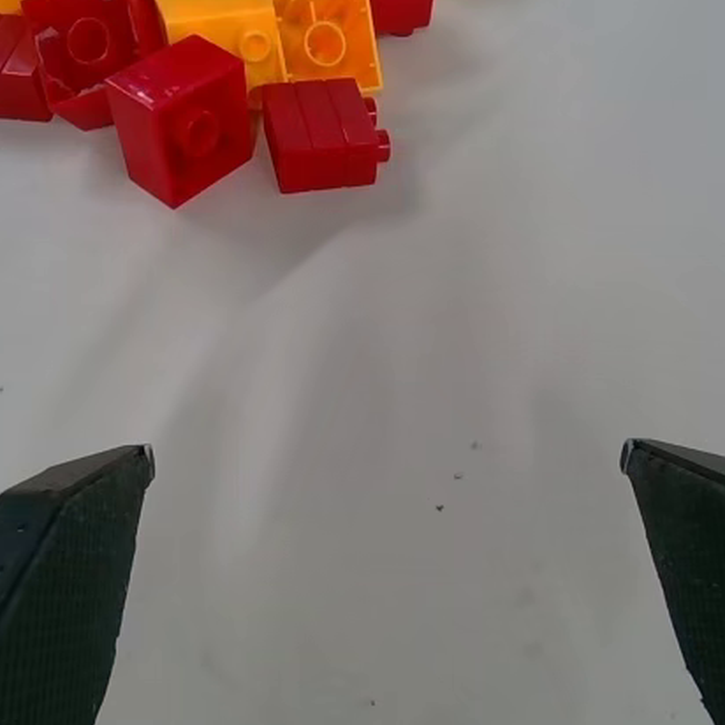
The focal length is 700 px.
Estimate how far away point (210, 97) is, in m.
0.173
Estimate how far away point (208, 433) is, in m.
0.157
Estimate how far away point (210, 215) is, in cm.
19.1
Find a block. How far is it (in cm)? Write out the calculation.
Pixel: (180, 102)
Edges: (123, 152), (245, 88)
Span in pixels = √((245 − 123)² + (152 − 88)²) = 138 px
True span ≈ 3.6 cm
Distance = focal length × true span ÷ span in pixels = 700 × 3.6 ÷ 138 = 18.3 cm
